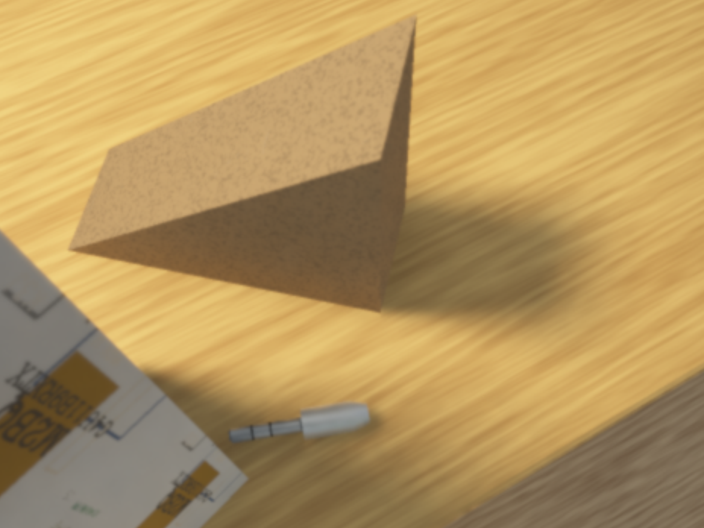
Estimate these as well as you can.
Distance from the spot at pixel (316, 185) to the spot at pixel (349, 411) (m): 0.104
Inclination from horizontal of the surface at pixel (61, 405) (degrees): 90
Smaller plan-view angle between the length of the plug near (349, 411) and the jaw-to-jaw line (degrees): 12
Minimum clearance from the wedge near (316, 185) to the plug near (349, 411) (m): 0.043
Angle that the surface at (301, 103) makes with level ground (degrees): 40
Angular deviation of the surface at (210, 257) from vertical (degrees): 0
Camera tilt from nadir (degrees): 25
